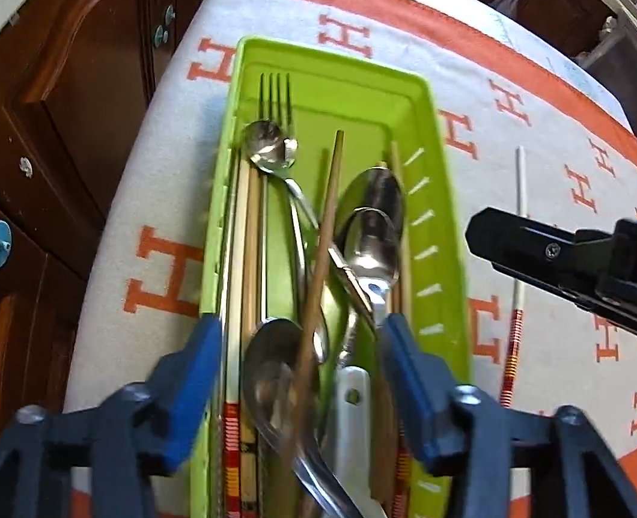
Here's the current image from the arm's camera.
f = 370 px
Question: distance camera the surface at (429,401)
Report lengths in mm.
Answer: 77 millimetres

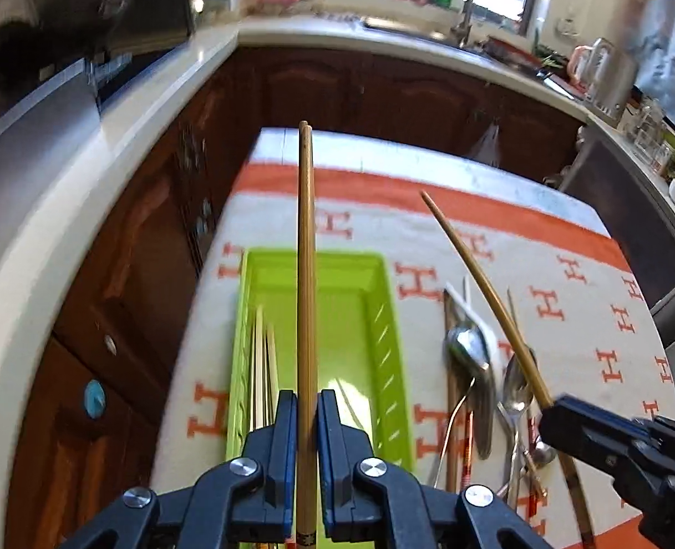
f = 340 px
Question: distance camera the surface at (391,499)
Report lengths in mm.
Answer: 64 millimetres

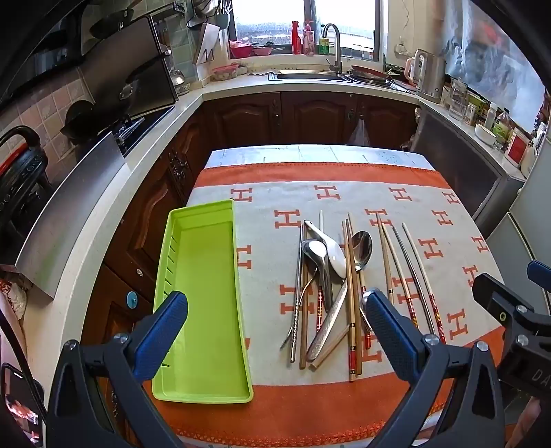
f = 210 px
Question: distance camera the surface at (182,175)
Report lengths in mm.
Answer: 636 millimetres

